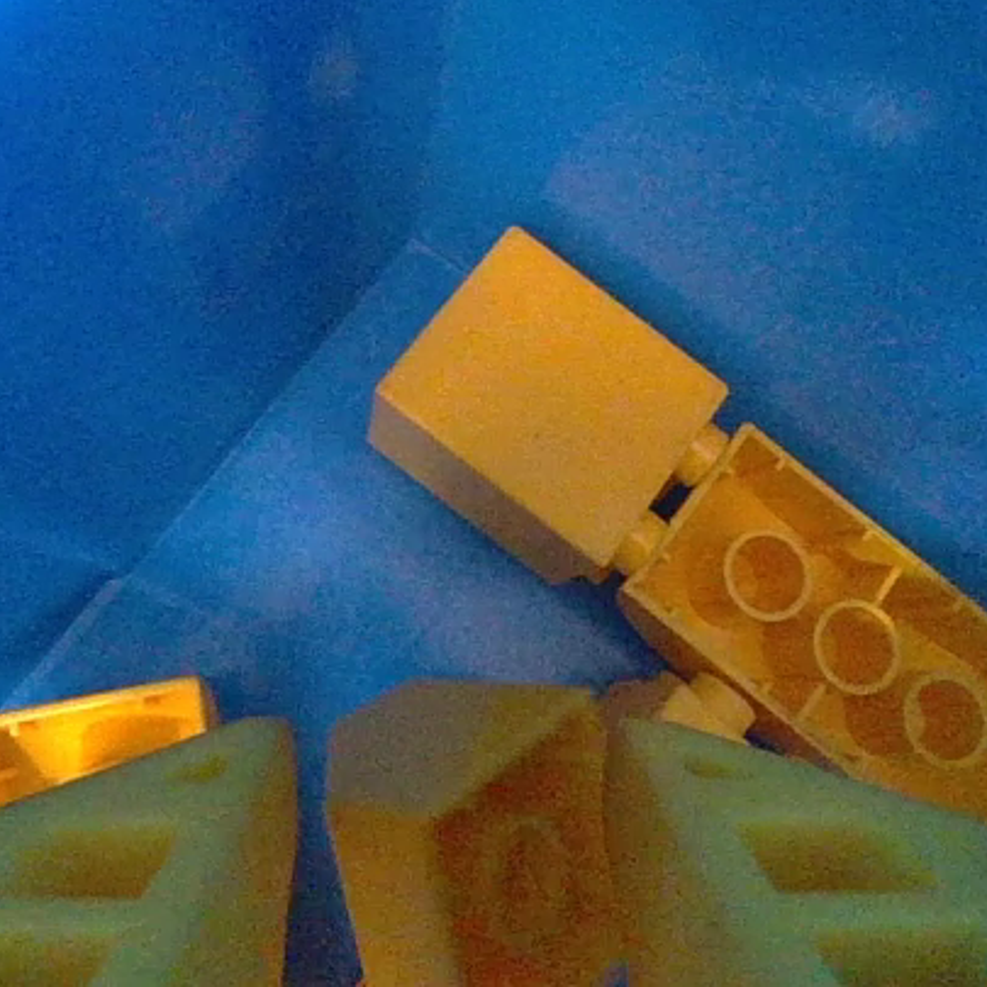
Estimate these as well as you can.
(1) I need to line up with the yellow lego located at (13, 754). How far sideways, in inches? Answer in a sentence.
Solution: The lateral shift required before the jaws line up with the yellow lego located at (13, 754) is 2.2 in left.
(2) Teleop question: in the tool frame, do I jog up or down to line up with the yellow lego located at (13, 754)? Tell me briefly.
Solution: You'd move down.
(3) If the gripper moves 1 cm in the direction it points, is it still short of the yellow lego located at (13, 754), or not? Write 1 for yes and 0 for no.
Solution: 1
